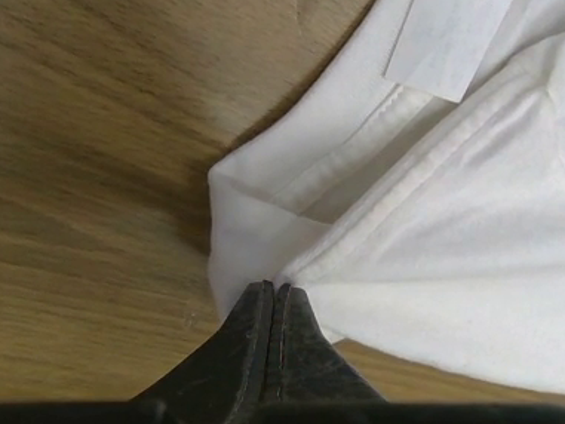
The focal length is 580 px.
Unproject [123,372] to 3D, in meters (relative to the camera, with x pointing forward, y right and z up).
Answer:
(0.186, -0.051, -0.052)

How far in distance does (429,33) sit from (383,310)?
93 millimetres

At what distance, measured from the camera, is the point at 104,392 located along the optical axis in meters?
0.19

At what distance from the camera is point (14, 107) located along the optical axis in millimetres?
133

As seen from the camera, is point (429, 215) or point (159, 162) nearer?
point (159, 162)

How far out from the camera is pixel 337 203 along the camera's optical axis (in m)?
0.17

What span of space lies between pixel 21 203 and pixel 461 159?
122 mm

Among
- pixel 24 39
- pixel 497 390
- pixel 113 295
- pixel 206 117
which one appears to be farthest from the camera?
pixel 497 390

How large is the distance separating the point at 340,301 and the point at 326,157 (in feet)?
0.17

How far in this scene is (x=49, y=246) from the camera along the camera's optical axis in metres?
0.15

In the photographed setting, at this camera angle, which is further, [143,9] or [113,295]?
[113,295]

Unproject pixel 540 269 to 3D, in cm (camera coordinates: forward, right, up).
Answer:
(21.1, 9.6, -2.1)

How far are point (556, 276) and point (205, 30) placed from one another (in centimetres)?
16.2

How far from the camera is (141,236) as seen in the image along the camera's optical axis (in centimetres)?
16.1

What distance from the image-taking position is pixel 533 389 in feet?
0.90

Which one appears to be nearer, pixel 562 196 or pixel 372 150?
pixel 372 150

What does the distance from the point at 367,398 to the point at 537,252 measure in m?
0.15

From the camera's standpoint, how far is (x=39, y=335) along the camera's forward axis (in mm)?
168

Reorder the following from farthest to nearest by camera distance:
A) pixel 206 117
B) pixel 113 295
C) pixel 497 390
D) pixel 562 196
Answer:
pixel 497 390
pixel 562 196
pixel 113 295
pixel 206 117

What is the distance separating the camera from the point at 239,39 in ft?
0.46

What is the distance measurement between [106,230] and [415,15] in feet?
0.32

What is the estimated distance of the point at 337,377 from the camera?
85 mm

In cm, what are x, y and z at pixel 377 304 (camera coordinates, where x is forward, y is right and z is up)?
(19.5, 3.2, -3.1)
